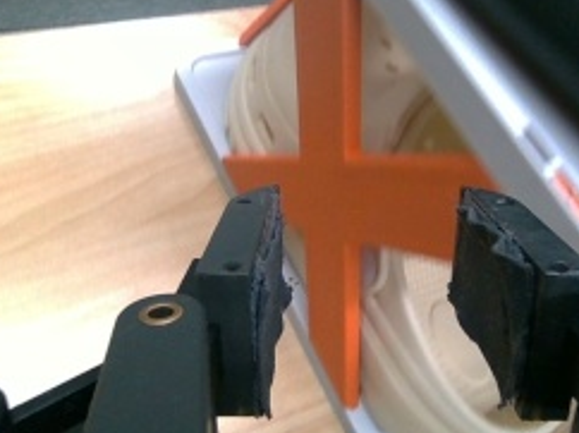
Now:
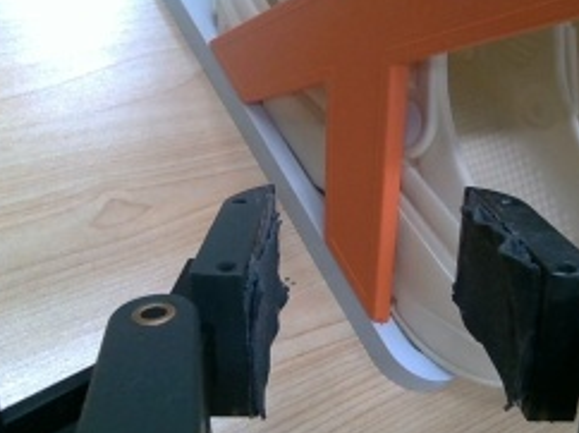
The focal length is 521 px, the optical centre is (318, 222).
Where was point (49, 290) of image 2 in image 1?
hidden
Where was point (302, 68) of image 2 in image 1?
[287, 212]
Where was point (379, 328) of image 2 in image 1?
[349, 413]
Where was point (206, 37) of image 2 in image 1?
[219, 152]
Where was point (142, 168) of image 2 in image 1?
[167, 277]
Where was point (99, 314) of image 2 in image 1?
hidden
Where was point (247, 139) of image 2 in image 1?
hidden
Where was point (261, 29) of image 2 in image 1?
[258, 170]
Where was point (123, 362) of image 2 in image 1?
on the gripper
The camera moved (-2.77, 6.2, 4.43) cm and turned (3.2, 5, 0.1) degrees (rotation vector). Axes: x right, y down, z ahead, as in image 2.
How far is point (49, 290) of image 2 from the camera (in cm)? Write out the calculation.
Match in image 1: hidden, so can't triangulate
Estimated depth: about 16.5 cm
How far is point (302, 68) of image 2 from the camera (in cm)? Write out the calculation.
Match in image 1: (287, 212)
Lens distortion: small
With the camera's turn undone = (287, 212) rotated by (-3.2, -5, -0.1) degrees = (241, 241)
Parallax in y = 241 - 68 = 173 px
Pixels from centre = 241 - 222 = 19 px
Depth = (focal length * move down - pixels from centre * move ahead) / parallax = (521 * 6.2 - 19 * 4.43) / 173 = (3230.2 - 84.17) / 173 = 3146.03 / 173 = 18.2 cm
